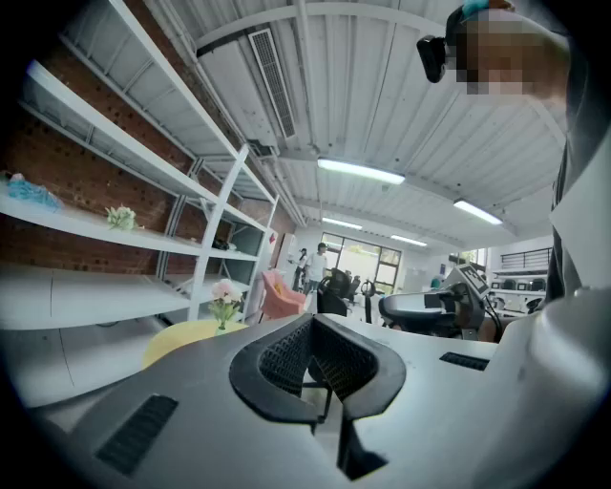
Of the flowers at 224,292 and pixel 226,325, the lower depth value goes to the flowers at 224,292.
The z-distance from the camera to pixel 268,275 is 206.6cm.
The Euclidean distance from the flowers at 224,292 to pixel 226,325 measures 33.9cm.
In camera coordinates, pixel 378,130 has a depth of 143.4cm.
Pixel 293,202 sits 360.3cm from the camera.
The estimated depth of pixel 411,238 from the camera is 412.3cm.
